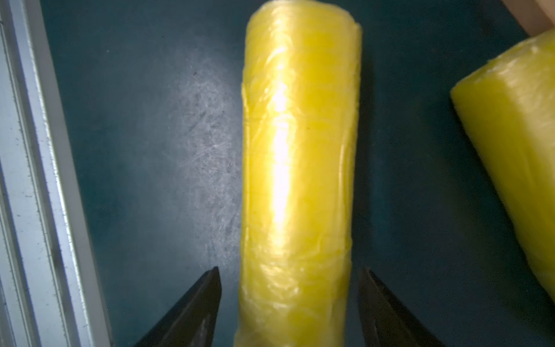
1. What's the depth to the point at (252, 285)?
3.0 inches
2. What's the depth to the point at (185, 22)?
4.8 inches
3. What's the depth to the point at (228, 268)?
5.1 inches
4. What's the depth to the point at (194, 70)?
4.8 inches
